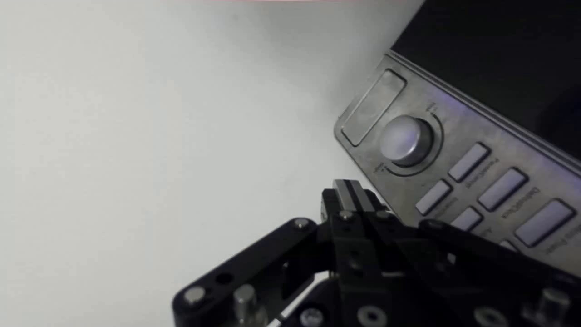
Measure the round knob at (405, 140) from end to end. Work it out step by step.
Actual span ~ 3.1 cm
Edge pixels: (391, 161), (421, 120)
Span in the image = sqrt((421 - 391)**2 + (161 - 120)**2) = 51 px
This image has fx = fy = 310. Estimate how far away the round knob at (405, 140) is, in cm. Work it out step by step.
Depth = focal length * actual span / span in the image = 310 * 3.1 / 51 = 18.8 cm
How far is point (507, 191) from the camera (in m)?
0.15
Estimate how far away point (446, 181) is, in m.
0.17
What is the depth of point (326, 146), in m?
0.29
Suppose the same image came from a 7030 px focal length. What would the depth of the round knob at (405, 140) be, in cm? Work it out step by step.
Depth = focal length * actual span / span in the image = 7030 * 3.1 / 51 = 427.3 cm
